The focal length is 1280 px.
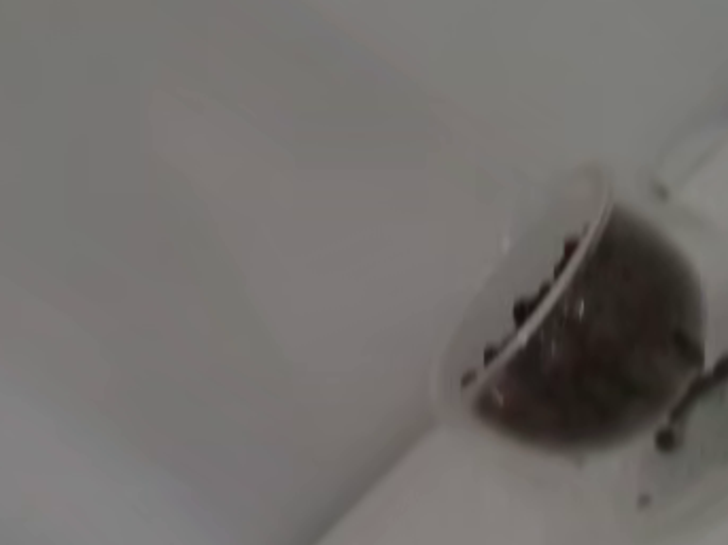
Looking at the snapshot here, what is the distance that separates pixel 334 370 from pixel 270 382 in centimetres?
3.4

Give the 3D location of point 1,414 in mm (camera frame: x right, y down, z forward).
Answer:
(-185, 72, 680)

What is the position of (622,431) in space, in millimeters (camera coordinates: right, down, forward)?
(68, 42, 340)

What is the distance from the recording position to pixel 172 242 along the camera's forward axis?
0.61 m

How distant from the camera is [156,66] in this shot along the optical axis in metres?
0.56

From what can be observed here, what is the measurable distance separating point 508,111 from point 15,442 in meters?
0.32

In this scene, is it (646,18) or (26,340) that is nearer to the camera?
(646,18)

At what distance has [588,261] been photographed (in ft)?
1.05

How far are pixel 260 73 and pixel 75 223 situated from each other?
0.403 ft

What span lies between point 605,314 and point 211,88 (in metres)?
0.29

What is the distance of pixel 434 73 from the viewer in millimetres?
545

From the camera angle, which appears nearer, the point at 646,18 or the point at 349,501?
the point at 646,18

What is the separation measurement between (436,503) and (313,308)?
124 millimetres

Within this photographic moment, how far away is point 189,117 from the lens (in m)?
0.57

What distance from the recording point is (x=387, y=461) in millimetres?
654

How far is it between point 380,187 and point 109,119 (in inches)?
4.94

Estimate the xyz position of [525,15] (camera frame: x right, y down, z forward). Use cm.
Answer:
(6.7, -10.7, 52.5)

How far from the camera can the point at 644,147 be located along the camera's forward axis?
54.5 cm

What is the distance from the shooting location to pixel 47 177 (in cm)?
60.3

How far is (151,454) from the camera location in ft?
2.23
